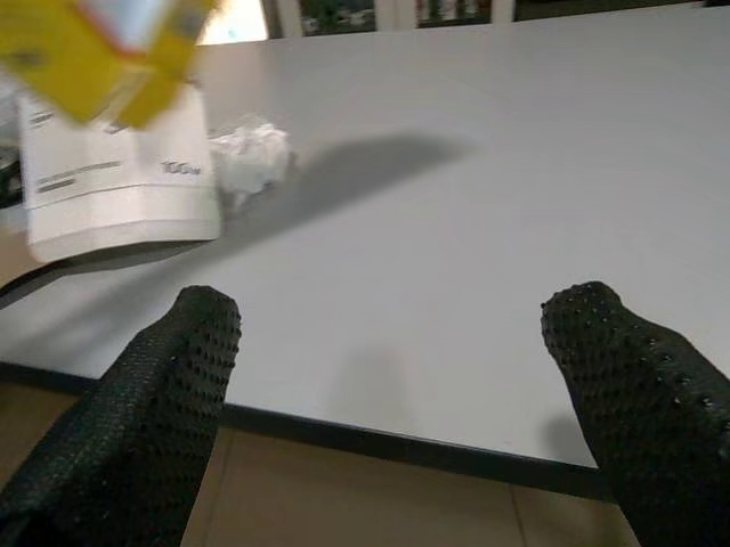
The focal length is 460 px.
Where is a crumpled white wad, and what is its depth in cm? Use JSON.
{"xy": [253, 154], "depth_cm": 26.5}
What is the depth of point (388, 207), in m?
0.261
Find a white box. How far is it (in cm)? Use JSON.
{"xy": [120, 170], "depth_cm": 24.3}
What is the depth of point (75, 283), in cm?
24.1
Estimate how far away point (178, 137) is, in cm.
26.4
